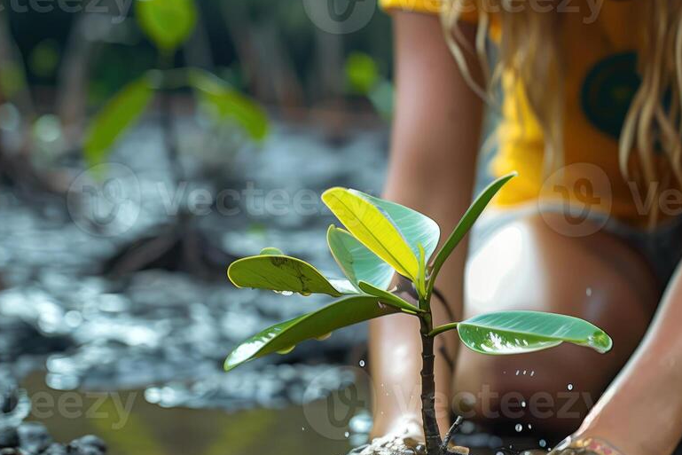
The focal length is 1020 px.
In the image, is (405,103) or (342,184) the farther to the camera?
(342,184)

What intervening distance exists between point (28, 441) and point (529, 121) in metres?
0.95

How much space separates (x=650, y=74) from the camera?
1.37 meters

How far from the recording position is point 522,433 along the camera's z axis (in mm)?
1477

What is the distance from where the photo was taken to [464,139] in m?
1.48

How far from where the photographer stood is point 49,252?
10.8 feet

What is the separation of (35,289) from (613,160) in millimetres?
1554

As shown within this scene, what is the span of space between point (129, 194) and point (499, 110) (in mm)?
3926

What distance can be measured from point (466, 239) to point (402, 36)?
320 mm

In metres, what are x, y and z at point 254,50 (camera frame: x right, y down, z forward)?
(-1.39, -2.87, 16.69)

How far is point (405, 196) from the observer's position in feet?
4.58

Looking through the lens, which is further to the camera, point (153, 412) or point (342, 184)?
point (342, 184)

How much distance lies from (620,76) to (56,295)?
155 centimetres

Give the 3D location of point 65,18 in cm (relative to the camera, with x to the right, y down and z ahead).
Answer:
(-436, -332, 1648)

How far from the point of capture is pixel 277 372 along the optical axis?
189 cm

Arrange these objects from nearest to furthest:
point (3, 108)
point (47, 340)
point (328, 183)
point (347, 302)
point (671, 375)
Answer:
1. point (347, 302)
2. point (671, 375)
3. point (47, 340)
4. point (3, 108)
5. point (328, 183)

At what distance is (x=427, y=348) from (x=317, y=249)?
2.69m

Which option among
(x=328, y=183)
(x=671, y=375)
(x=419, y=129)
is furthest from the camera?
(x=328, y=183)

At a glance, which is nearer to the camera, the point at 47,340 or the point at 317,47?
the point at 47,340

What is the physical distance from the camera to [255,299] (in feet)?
8.41

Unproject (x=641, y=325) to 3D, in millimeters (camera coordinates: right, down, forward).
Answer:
(470, 154, 1571)

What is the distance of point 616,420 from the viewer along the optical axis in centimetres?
101

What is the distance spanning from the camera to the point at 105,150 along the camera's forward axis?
2.79 meters
